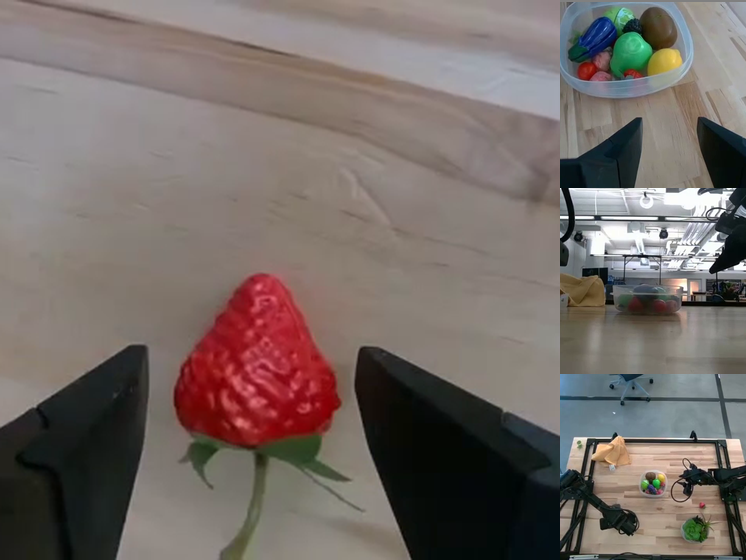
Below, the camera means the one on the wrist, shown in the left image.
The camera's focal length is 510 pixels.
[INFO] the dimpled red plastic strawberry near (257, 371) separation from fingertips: 1.7 centimeters.
